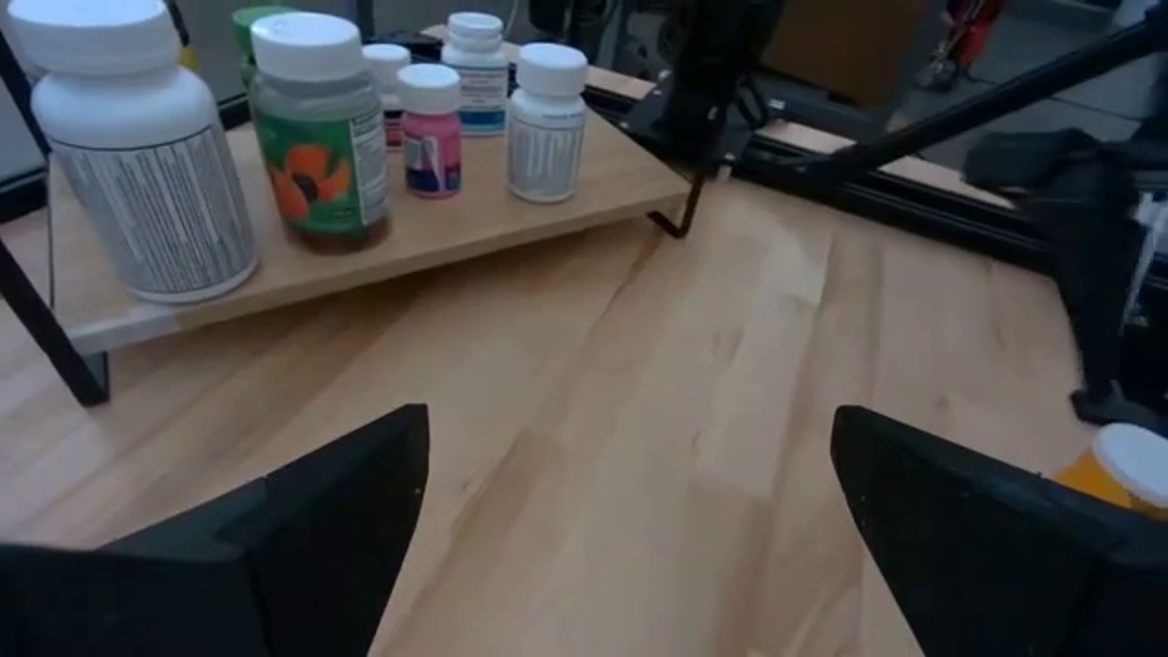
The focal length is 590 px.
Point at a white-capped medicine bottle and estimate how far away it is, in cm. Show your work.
Location: (544, 115)
Endpoints: (543, 202), (549, 45)
Size in pixels = √((549 - 543)² + (202 - 45)²) = 157 px
True size ≈ 9.9 cm
Depth = focal length × true size / size in pixels = 590 × 9.9 / 157 = 37.2 cm
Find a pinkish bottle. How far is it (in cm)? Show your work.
Location: (427, 83)
Endpoints: (428, 64), (432, 197)
Size in pixels = √((432 - 428)² + (197 - 64)²) = 133 px
True size ≈ 8.2 cm
Depth = focal length × true size / size in pixels = 590 × 8.2 / 133 = 36.4 cm
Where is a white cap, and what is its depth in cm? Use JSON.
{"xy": [305, 44], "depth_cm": 26.8}
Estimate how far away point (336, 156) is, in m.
0.298
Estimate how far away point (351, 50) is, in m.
0.282
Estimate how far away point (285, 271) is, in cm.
32.9
